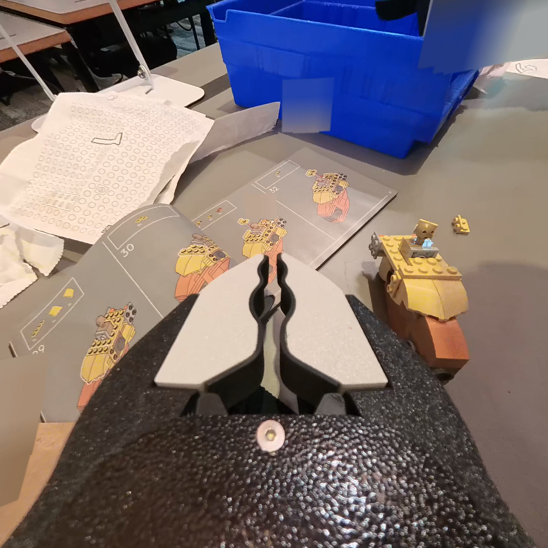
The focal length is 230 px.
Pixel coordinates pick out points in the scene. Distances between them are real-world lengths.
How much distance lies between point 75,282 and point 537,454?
316 mm

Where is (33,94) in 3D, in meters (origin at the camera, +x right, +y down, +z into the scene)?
(-2.363, -1.763, 2.322)

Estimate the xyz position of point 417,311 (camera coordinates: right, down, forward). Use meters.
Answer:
(0.078, 0.020, 0.128)

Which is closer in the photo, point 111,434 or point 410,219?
point 111,434

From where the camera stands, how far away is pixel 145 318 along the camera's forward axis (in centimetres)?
15.1

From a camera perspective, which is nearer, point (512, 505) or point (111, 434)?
point (111, 434)

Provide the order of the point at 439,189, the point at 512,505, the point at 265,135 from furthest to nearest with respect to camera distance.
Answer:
the point at 265,135, the point at 439,189, the point at 512,505

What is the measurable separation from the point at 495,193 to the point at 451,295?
193 mm

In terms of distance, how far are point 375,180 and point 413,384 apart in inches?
9.72

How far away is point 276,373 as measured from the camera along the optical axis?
157mm

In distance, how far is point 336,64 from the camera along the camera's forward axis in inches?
9.44

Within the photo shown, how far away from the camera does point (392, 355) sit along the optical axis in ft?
0.231

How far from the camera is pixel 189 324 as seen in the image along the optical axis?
0.264 ft

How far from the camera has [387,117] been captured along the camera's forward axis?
24.8cm

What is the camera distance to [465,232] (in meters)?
0.211

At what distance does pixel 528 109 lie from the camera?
0.322 m

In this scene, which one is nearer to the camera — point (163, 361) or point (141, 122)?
point (163, 361)

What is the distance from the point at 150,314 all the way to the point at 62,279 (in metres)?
0.120

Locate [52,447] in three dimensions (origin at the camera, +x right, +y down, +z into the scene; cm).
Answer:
(-12.9, 10.1, 13.6)

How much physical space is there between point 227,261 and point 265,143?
0.696ft

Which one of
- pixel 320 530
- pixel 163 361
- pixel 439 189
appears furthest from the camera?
pixel 439 189

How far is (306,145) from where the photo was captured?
29.9cm

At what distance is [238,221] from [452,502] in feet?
0.716
